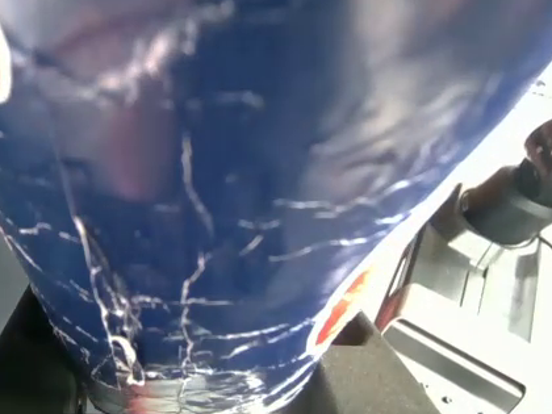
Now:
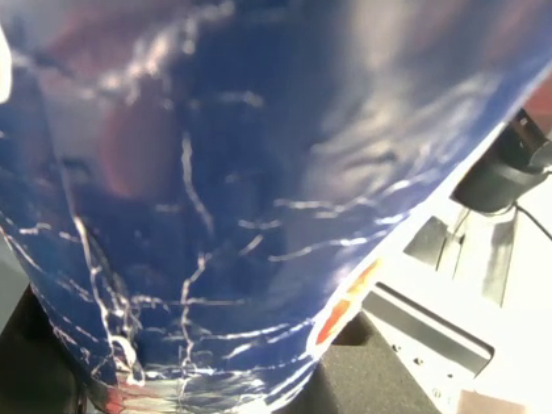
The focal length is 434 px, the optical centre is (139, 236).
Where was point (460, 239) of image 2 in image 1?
[483, 273]
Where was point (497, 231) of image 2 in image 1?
[520, 264]
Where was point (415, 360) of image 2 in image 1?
[444, 399]
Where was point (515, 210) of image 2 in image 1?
[538, 243]
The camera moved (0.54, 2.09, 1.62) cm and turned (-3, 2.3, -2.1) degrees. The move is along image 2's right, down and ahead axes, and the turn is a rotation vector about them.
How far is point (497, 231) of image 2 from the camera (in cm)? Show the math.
Match in image 1: (520, 264)
Lens distortion: small
Without the rotation = (520, 264) rotated by (3, -2.3, 2.1) degrees = (488, 254)
Disparity in y = 254 - 231 = 23 px
Pixels from centre = 254 - 236 = 18 px
Depth = (focal length * move down - pixels from centre * move ahead) / disparity = (434 * 2.09 - 18 * 1.62) / 23 = (907.06 - 29.16) / 23 = 877.9 / 23 = 38.2 cm
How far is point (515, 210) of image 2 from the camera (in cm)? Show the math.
Match in image 1: (538, 243)
Lens distortion: too large to triangulate
Estimated depth ≈ 39.3 cm
